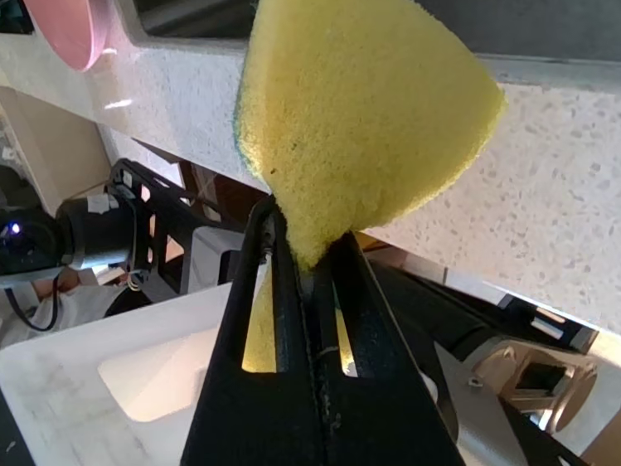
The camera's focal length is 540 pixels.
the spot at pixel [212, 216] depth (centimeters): 57.1
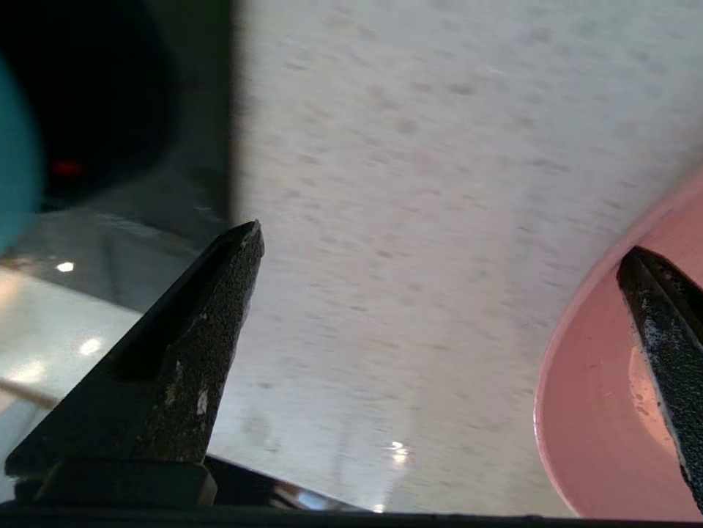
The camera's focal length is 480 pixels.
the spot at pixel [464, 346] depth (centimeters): 17.7
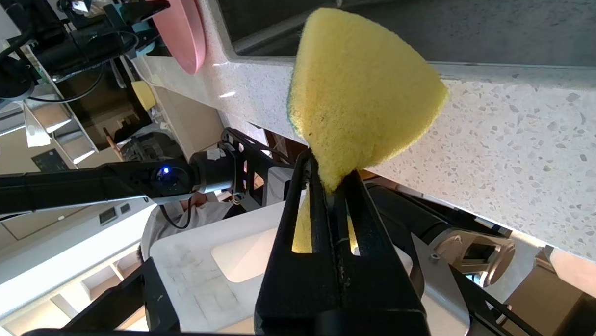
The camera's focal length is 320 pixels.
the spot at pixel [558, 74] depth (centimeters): 15.7
